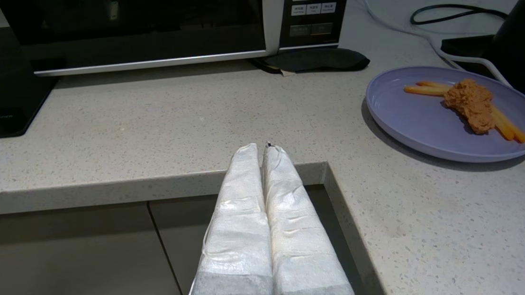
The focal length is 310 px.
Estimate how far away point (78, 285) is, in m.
0.536
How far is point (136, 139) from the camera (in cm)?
39.8
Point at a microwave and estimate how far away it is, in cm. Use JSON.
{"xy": [81, 36], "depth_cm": 44.0}
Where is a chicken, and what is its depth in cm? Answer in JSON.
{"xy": [468, 97], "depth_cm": 39.3}
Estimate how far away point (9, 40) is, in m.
0.641
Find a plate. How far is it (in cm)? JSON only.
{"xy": [411, 116], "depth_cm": 40.7}
